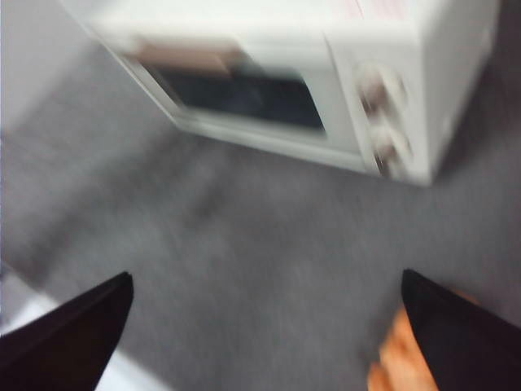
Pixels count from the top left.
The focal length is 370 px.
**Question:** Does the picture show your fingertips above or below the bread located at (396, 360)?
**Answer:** In the picture, the fingertips are above the bread located at (396, 360).

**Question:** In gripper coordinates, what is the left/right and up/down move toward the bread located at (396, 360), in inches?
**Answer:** Move 3.9 inches to the right and 5.9 inches down.

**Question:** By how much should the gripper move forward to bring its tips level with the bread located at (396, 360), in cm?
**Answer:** 11.5 centimetres from the fingertips.

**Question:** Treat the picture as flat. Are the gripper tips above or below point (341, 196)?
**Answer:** The gripper tips appear below point (341, 196) in the picture.

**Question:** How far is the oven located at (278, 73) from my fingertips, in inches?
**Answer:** That's about 9.2 inches.

